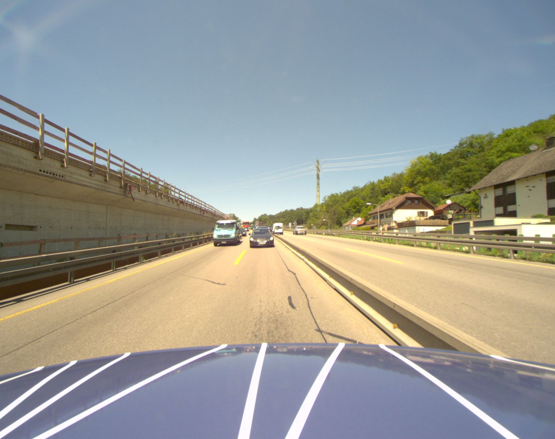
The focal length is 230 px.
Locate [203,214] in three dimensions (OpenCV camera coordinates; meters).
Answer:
(-11.62, -0.72, 34.45)

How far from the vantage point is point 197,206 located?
1211 inches

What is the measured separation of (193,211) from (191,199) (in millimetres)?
1997

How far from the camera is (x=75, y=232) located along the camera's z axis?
1108cm

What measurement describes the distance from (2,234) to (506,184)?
168ft

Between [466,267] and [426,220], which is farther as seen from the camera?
[426,220]

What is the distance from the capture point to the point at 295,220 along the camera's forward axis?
207ft

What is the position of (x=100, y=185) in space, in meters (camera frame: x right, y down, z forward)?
(-9.42, -1.81, 11.62)

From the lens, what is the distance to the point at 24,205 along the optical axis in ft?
28.4

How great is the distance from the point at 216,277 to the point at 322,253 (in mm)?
7491

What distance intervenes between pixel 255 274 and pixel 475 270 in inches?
292

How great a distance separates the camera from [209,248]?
18378 millimetres

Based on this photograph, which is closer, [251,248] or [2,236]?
[2,236]

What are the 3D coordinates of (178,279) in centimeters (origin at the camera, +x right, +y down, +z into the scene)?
(-328, 199, 725)

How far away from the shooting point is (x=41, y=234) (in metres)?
9.30

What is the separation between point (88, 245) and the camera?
39.2ft

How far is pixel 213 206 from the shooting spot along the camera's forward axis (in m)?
41.9

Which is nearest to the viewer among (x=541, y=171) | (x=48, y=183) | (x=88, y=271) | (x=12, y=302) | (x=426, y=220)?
(x=12, y=302)

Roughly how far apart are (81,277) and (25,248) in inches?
74.4

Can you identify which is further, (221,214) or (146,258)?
(221,214)

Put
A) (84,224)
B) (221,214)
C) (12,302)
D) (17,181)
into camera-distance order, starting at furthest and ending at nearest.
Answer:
(221,214) → (84,224) → (17,181) → (12,302)

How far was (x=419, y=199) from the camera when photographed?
177 feet

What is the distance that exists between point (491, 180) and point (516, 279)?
4198 cm
